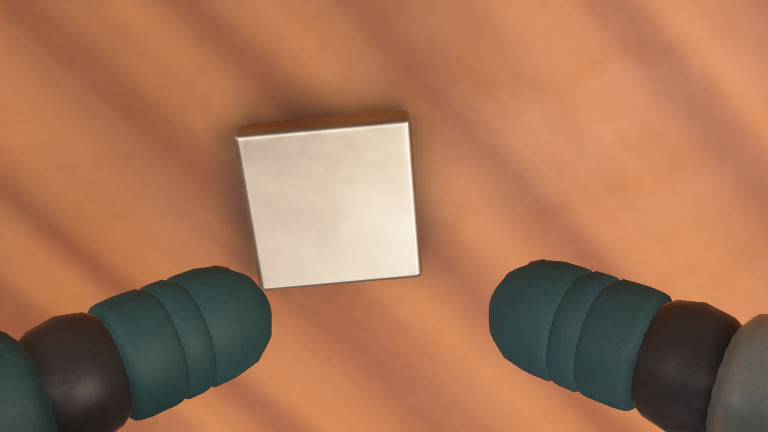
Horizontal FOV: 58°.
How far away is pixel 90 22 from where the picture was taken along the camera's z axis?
0.191m

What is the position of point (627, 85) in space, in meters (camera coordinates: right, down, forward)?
(0.070, -0.038, 0.201)

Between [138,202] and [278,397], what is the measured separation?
0.270ft

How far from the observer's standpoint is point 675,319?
0.265 feet

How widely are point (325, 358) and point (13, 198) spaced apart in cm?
10.9

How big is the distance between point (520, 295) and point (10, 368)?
0.060 m

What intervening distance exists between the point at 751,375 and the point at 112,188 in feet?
0.605

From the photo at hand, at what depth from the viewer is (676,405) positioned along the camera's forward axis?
7.8cm

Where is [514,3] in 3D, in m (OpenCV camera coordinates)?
(0.036, -0.059, 0.192)

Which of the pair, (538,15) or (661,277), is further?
(661,277)

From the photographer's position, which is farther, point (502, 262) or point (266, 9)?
point (502, 262)

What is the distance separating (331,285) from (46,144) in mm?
95

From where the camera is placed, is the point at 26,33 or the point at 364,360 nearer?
the point at 26,33

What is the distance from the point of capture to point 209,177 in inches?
8.24

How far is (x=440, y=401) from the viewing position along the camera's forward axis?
24.2 centimetres

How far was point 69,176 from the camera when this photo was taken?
0.684 ft

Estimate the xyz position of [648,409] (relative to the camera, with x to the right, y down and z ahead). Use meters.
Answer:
(0.031, 0.023, 0.081)

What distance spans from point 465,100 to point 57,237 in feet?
0.433

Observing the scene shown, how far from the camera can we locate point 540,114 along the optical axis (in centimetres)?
20.4

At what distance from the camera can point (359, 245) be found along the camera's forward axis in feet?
0.675

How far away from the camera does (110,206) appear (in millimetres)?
212
